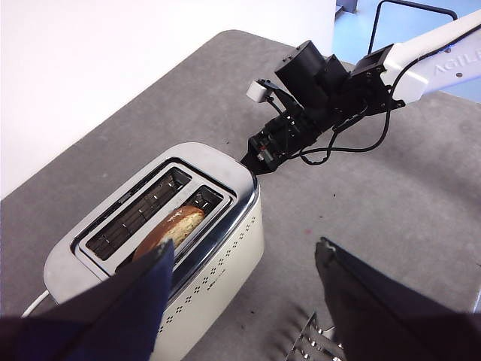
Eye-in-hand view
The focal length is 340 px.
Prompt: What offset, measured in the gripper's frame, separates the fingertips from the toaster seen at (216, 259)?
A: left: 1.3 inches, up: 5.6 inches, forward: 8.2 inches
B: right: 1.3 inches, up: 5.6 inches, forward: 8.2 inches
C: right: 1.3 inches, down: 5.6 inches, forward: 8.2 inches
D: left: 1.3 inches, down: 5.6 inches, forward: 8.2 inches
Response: D

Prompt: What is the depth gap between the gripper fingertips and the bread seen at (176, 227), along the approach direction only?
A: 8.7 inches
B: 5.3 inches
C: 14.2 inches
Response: A

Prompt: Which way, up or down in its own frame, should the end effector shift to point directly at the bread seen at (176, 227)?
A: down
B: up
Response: A

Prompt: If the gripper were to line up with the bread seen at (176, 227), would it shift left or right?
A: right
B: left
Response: B

